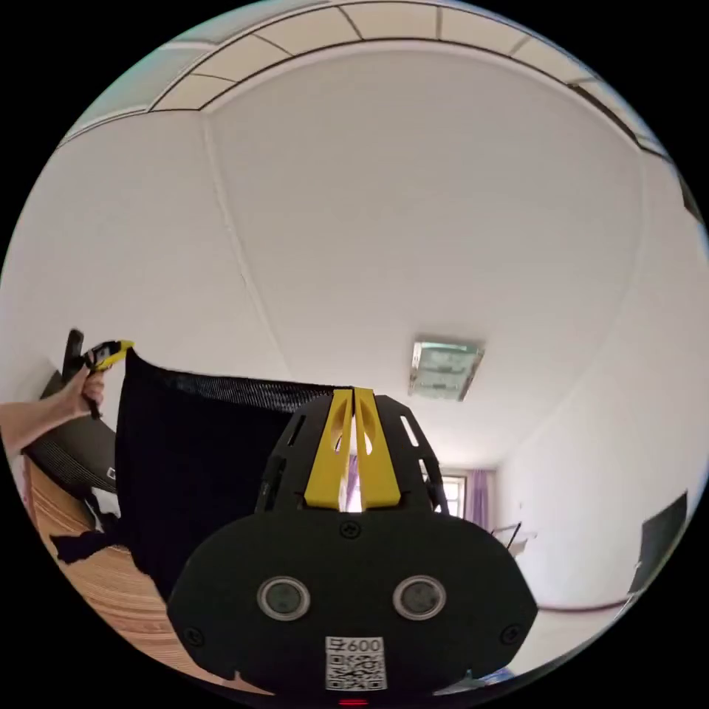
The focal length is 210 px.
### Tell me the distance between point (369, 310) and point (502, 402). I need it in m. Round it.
2.4 meters

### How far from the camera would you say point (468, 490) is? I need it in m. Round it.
3.7 meters

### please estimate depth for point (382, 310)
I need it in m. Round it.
2.1 meters

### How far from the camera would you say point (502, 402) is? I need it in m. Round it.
2.6 meters

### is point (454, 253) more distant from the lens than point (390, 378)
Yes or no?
No

